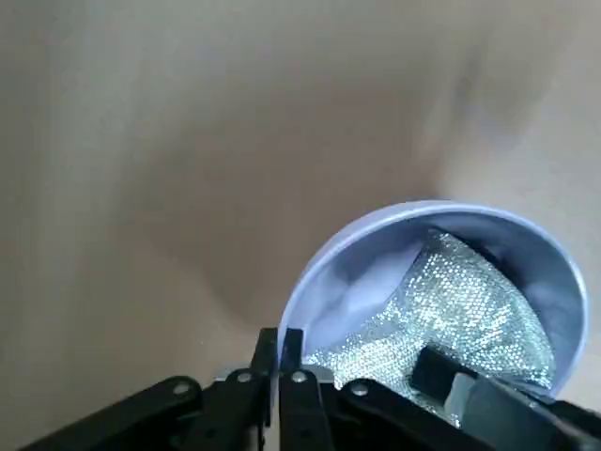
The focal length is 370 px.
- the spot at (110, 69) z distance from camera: 16 centimeters
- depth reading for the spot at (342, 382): 17 centimeters
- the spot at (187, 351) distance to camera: 21 centimeters
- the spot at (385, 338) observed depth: 17 centimeters
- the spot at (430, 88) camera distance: 18 centimeters
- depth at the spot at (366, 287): 17 centimeters
